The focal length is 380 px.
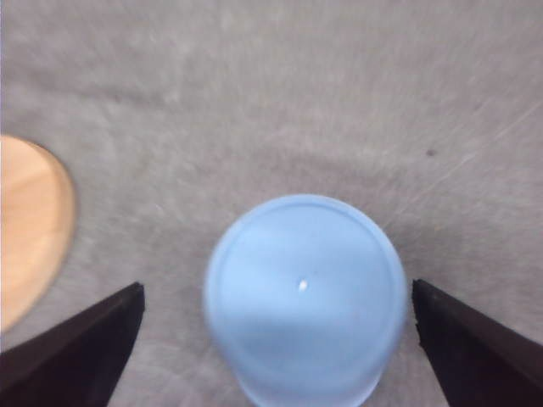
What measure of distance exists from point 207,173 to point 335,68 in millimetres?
126

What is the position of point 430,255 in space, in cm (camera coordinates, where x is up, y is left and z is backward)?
(-3.1, -8.7, -22.1)

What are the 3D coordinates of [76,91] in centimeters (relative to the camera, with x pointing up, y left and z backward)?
(8.4, 15.2, -29.1)

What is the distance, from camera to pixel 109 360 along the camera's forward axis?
0.092 meters

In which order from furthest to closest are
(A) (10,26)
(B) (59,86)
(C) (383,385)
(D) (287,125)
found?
(A) (10,26) > (B) (59,86) > (D) (287,125) > (C) (383,385)

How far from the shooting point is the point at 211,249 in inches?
9.05

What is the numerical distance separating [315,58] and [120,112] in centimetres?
14.9

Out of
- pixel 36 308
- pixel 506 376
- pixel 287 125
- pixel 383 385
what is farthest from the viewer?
pixel 287 125

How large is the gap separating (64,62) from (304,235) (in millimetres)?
287

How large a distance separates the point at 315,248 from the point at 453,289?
0.135 m

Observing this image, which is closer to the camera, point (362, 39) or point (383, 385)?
point (383, 385)

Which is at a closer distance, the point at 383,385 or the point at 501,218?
the point at 383,385

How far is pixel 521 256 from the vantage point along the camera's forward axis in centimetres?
21.8

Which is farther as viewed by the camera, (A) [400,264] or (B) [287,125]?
(B) [287,125]

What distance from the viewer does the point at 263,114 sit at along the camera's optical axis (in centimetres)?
27.2

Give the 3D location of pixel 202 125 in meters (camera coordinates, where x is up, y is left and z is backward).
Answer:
(0.054, 0.054, -0.271)

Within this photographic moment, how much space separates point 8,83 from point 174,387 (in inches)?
10.39

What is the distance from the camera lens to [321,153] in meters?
0.255

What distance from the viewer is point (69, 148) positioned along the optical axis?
26.8 cm

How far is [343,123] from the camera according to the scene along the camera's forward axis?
0.265 m

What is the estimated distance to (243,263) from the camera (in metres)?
0.112

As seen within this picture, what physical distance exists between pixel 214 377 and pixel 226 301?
113 millimetres

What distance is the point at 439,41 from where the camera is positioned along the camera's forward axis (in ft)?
0.962
